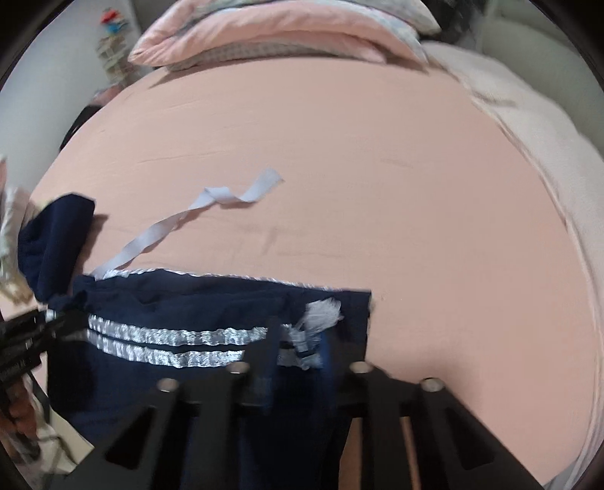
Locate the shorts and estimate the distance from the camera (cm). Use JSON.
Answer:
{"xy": [211, 313], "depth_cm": 14.6}

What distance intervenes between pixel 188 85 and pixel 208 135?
0.404 meters

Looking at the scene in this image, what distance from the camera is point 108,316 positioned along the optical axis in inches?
5.69

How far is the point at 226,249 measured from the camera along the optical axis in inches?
7.94

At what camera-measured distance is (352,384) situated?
7.4 cm

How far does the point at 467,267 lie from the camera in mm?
175

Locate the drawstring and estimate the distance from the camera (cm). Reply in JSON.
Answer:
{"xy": [150, 236], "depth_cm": 21.8}

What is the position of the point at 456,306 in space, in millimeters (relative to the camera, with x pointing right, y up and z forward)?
(129, -38, 161)

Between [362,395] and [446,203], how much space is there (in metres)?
0.220

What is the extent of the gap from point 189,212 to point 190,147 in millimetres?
138

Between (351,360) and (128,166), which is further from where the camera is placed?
(128,166)

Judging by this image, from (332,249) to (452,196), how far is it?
0.507 ft

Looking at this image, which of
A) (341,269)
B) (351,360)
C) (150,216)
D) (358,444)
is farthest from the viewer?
(150,216)

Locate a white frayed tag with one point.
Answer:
(321, 313)

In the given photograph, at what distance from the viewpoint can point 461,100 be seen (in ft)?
1.115

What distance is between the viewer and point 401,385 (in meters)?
0.070

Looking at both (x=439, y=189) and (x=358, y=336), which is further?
(x=439, y=189)

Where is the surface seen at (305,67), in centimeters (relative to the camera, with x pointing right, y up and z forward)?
(0.8, 47.7, 42.4)

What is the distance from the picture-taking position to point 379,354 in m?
0.153

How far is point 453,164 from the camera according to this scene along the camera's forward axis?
235mm
